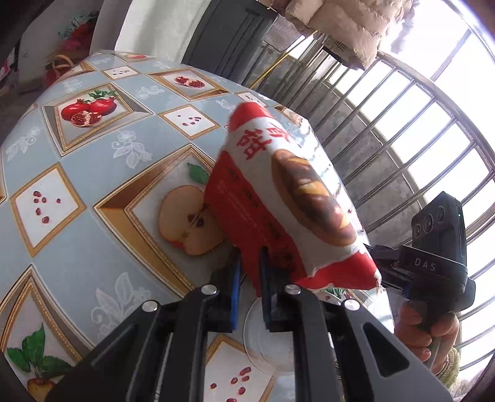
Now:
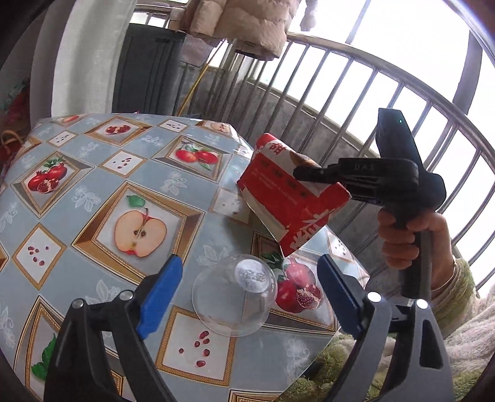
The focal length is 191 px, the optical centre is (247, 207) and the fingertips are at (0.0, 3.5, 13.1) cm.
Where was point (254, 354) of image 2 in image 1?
[285, 400]
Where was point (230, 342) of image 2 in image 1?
[269, 383]
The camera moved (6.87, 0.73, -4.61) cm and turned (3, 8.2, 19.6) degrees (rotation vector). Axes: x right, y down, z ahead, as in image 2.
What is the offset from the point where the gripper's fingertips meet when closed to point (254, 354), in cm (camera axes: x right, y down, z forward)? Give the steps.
Same point in image 1: (285, 400)
Lens distortion: too large to triangulate
Depth ≈ 14.7 cm
Right of the camera ≈ 0.7 cm
Down from the camera ≈ 14.5 cm
From the fingertips = (right, down, depth) − fingertips = (0.7, 14.5, 14.7) − (0.0, 3.5, 13.1) = (0.7, 11.0, 1.6) cm
Would the fingertips close on that exact spot? no
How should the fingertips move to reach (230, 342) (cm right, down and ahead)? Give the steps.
Same point in image 1: (269, 383)
Lens distortion: too large to triangulate
Depth ≈ 15.0 cm
Right of the camera ≈ -1.6 cm
Down from the camera ≈ 13.1 cm
From the fingertips = (right, down, depth) − fingertips = (-1.6, 13.1, 15.0) − (0.0, 3.5, 13.1) = (-1.6, 9.6, 1.9) cm
Would the fingertips close on that exact spot? no
